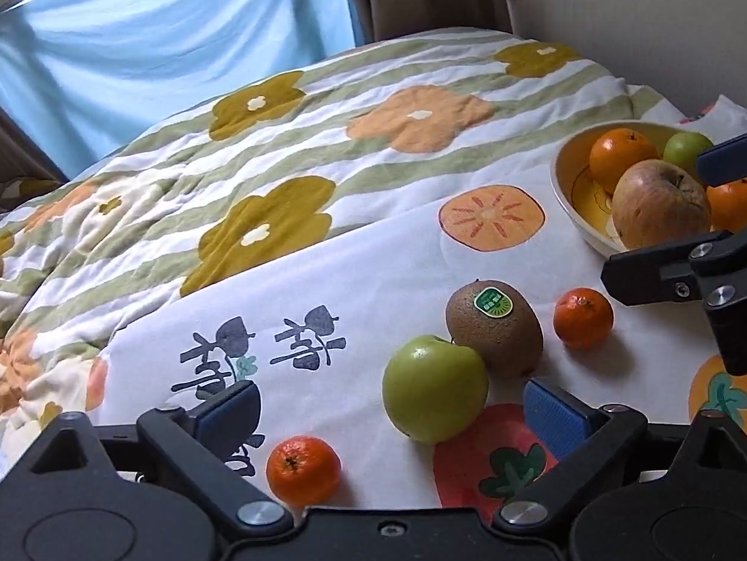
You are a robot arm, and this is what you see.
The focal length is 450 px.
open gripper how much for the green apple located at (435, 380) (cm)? about 5.4 cm
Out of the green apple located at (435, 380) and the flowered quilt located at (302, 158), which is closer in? the green apple
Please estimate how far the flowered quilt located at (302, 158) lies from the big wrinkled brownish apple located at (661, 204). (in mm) about 690 mm
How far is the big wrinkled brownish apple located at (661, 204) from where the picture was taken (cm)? about 23.1 cm
